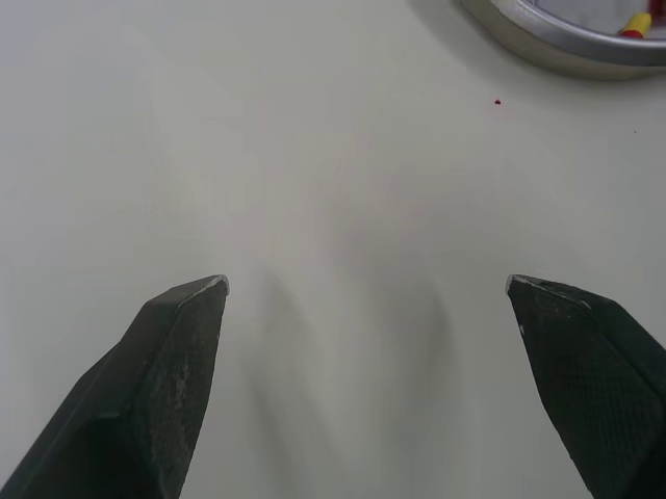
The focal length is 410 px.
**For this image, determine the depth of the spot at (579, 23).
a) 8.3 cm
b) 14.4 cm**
b) 14.4 cm

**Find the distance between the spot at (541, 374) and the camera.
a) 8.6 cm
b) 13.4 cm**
a) 8.6 cm

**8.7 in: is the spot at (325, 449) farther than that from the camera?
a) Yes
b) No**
b) No

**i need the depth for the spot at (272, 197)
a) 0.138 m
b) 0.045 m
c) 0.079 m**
a) 0.138 m

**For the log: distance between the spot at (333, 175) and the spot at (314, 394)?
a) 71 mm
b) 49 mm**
a) 71 mm

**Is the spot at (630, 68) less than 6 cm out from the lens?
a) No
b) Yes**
a) No

